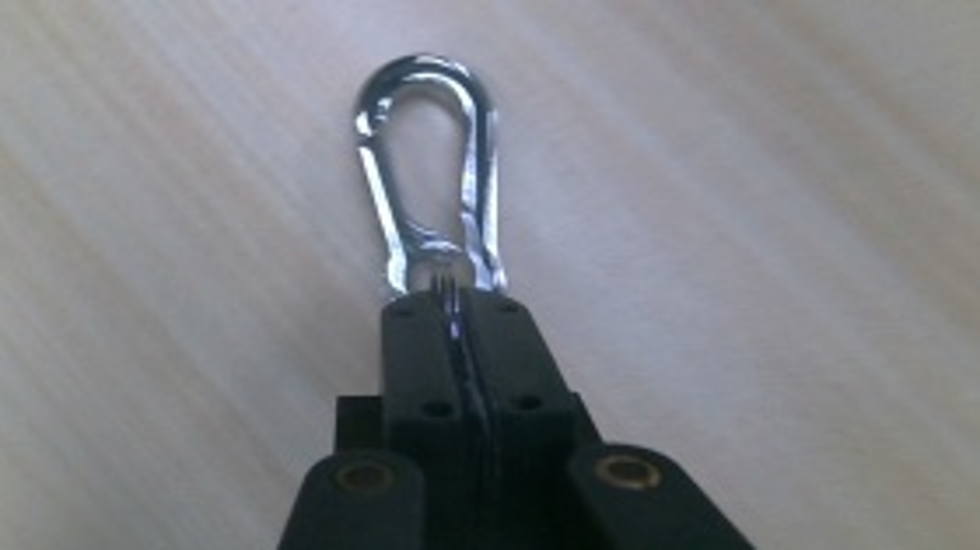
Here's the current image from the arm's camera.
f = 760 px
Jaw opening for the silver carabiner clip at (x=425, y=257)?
roughly 2.2 cm
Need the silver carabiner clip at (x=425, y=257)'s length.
That's around 3.9 cm.
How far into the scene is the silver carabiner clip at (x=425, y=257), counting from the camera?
The silver carabiner clip at (x=425, y=257) sits about 13.3 cm away.
